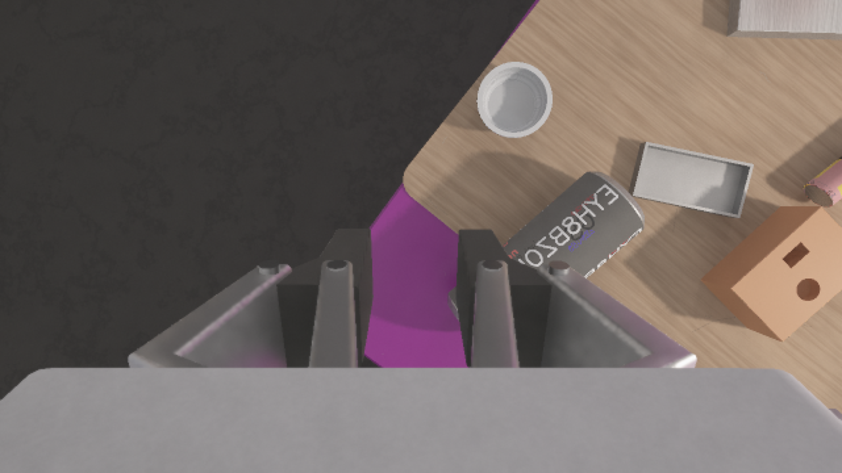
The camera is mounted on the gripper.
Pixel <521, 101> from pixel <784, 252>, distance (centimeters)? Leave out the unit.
20
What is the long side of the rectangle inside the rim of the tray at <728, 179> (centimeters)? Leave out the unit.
7
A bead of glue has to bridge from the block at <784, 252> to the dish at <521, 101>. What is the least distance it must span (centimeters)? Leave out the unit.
16
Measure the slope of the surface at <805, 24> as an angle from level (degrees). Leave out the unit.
1
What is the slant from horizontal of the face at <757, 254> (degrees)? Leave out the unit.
89
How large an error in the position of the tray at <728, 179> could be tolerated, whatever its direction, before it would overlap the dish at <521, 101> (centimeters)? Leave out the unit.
7
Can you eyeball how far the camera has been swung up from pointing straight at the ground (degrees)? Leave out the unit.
4
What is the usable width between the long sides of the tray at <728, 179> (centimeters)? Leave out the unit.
3
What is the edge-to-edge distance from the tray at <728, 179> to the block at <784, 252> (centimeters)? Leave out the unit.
2
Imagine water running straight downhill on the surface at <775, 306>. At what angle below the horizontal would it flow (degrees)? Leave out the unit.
0
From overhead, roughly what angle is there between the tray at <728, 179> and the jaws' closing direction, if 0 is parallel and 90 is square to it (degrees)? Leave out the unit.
12
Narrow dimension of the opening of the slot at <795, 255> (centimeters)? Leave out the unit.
1
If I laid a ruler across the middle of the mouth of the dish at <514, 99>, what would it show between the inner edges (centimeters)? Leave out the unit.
4
